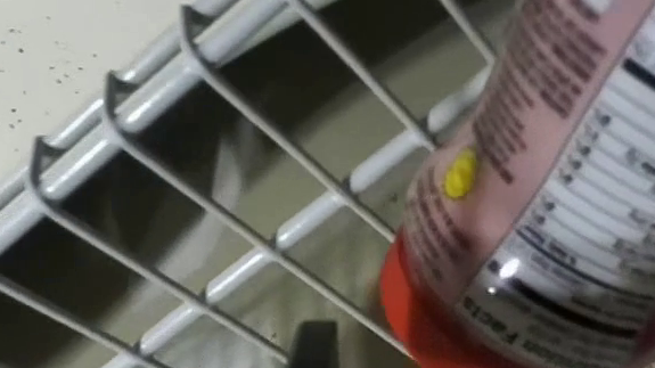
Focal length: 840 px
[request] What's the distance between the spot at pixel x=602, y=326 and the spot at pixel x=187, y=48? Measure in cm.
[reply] About 10.6 cm.
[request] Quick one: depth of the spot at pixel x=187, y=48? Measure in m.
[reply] About 0.188 m.
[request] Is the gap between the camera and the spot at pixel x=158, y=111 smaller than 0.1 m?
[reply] No.
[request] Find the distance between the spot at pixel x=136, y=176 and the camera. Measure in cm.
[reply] About 88.6 cm.
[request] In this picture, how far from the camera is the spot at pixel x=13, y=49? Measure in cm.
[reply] About 42.1 cm.
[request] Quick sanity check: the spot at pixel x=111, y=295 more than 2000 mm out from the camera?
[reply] No.
